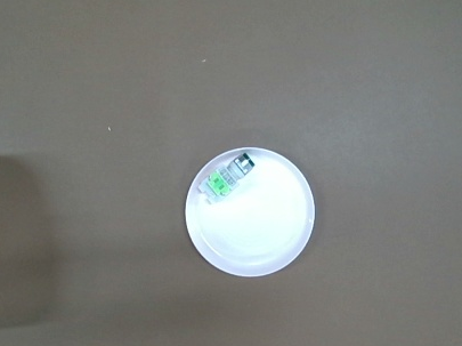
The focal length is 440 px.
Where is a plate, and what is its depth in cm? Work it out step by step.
Pixel: (252, 233)
Opposite edges: (186, 211), (314, 211)
Size in pixels = 314 − 186 = 128 px
Actual size ≈ 18.3 cm
Distance from the camera = focal length × actual size ÷ size in pixels = 440 × 18.3 ÷ 128 = 62.9 cm
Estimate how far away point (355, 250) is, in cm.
65.1
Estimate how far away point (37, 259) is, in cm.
66.0
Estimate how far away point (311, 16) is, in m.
0.62
